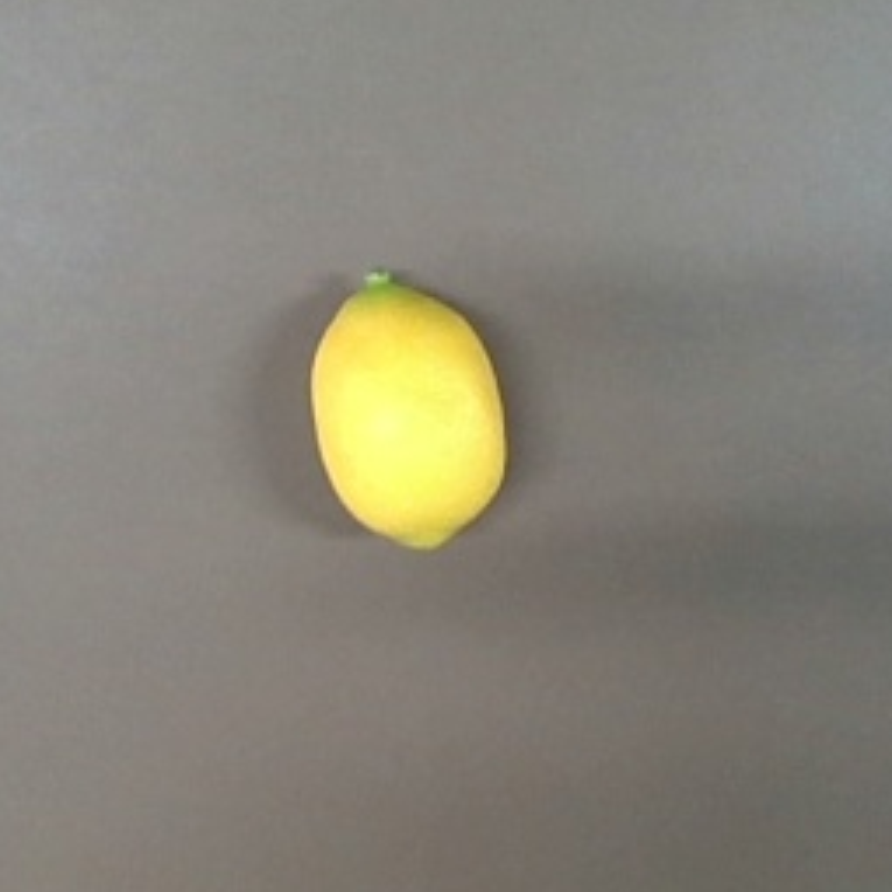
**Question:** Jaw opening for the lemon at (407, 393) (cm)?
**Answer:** 6.1 centimetres

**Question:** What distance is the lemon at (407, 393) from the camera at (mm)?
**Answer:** 435 millimetres

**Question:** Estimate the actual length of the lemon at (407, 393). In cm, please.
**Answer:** 9.2 centimetres

